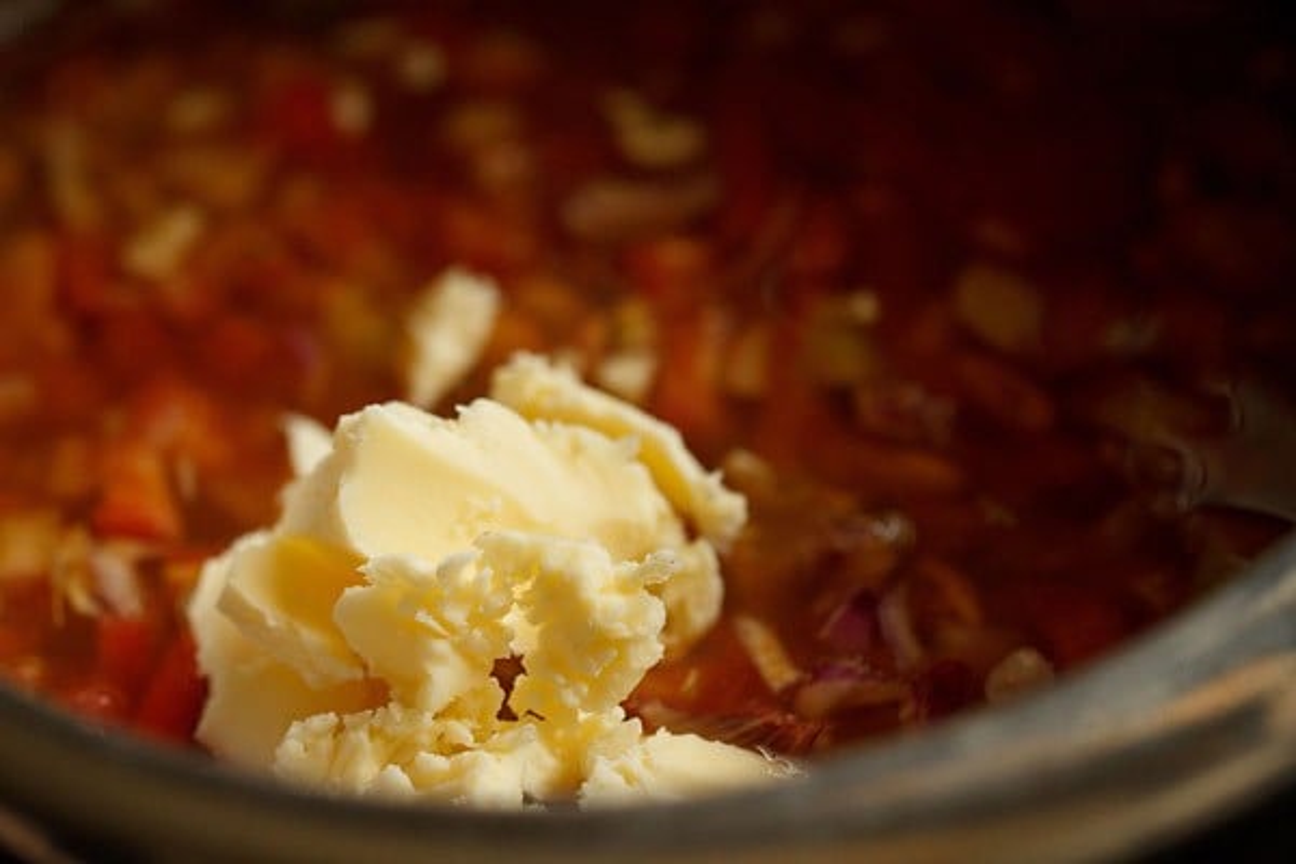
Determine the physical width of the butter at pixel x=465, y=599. 0.059 m, roughly.
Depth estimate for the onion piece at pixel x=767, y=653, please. Estimated at 0.318 m.
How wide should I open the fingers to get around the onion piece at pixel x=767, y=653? About 0.004 m.
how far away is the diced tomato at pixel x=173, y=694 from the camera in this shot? About 0.318 m from the camera.
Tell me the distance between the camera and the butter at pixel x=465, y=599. The butter at pixel x=465, y=599 sits about 0.285 m away.
